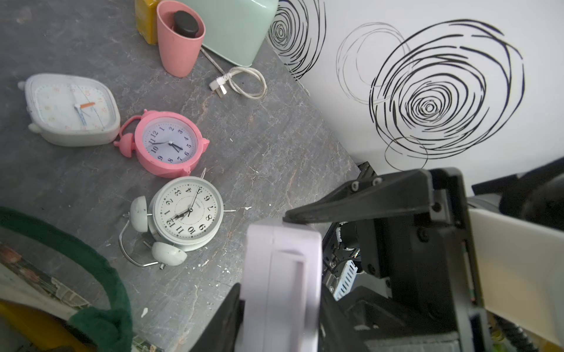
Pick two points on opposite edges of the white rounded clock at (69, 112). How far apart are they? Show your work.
True size ≈ 9.7 cm
Opposite edges: (69, 75), (69, 146)
Size in the image = 146 - 75 = 71 px
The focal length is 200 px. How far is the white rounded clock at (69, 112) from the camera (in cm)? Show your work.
Distance = focal length * true size / size in the image = 200 * 9.7 / 71 = 27.3 cm
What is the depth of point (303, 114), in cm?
61.4
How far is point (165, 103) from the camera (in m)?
0.394
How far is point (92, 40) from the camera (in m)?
0.358
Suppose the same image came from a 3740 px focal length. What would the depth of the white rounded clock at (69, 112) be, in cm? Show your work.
Distance = focal length * true size / size in the image = 3740 * 9.7 / 71 = 511.0 cm
